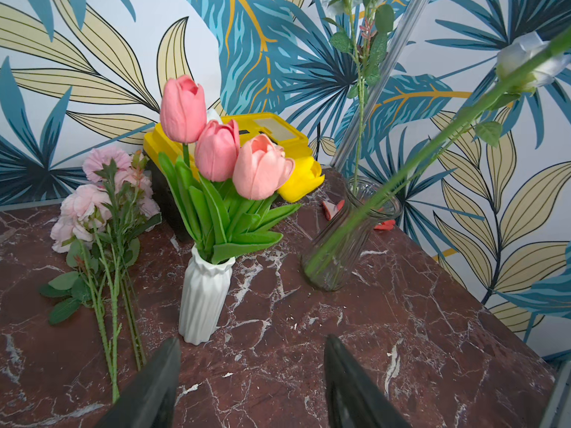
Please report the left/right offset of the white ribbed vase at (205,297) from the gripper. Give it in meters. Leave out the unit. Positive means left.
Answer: 0.055
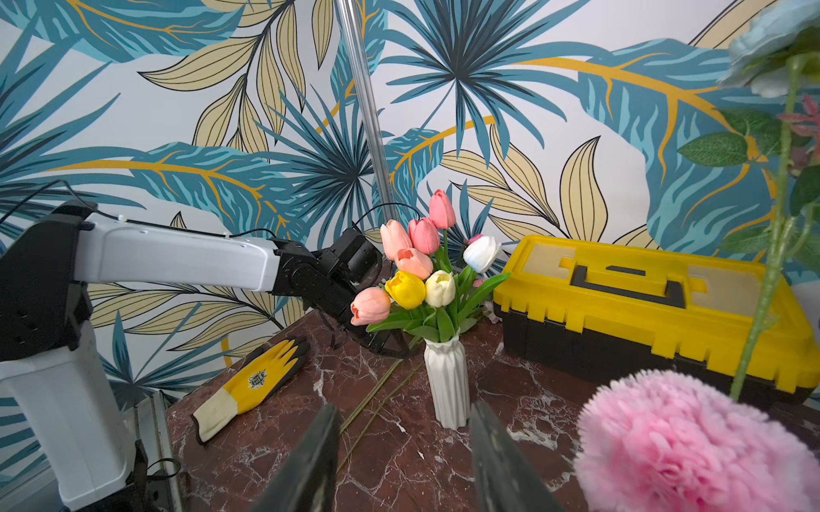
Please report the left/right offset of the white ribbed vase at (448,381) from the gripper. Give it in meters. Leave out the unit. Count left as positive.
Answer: -0.063
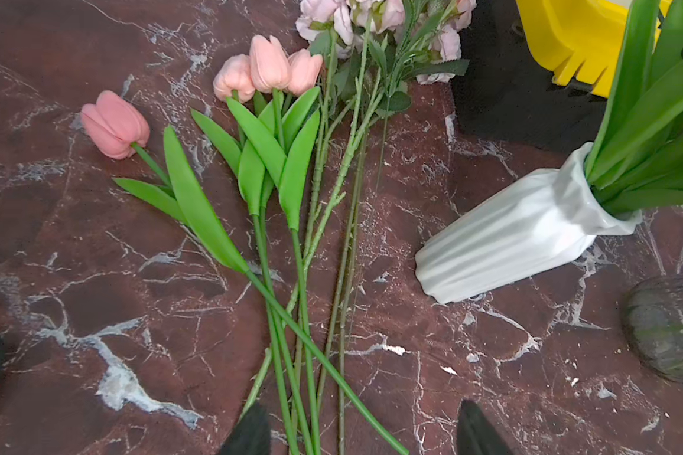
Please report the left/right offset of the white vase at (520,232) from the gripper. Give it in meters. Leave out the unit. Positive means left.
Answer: -0.101
